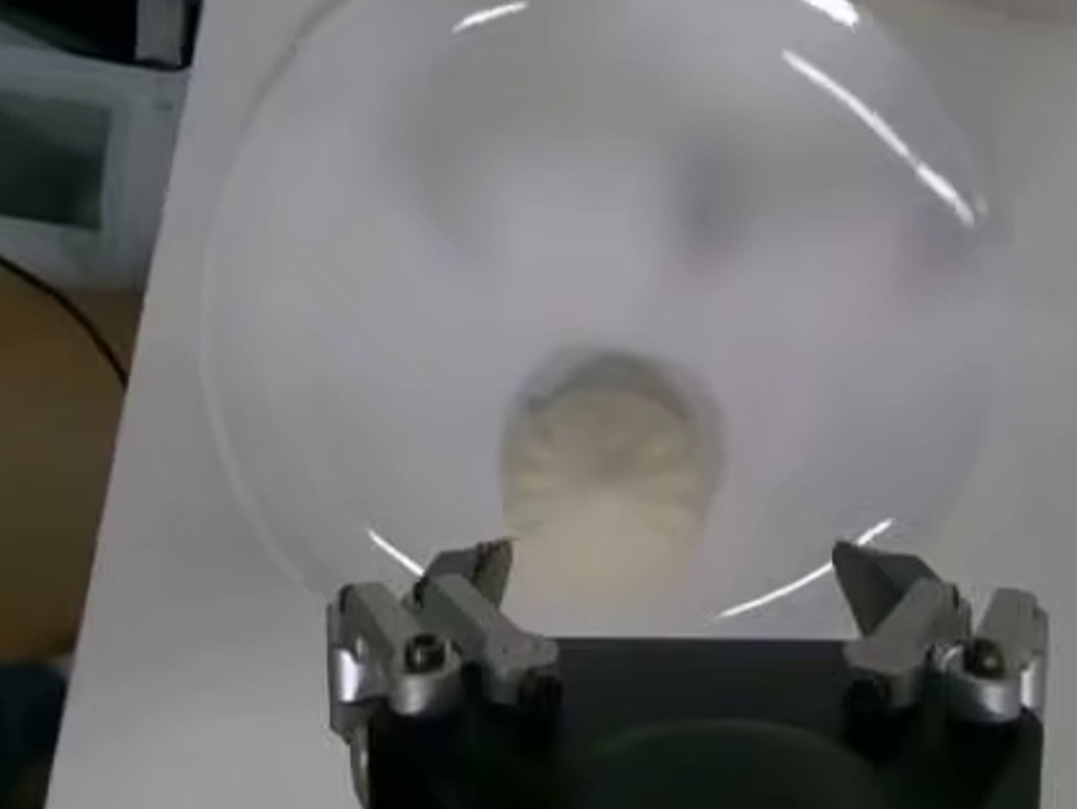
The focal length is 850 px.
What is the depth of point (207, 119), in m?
0.346
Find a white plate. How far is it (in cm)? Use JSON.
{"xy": [601, 145], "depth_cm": 35.4}
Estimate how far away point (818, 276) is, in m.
0.360
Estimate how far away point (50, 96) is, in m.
0.824
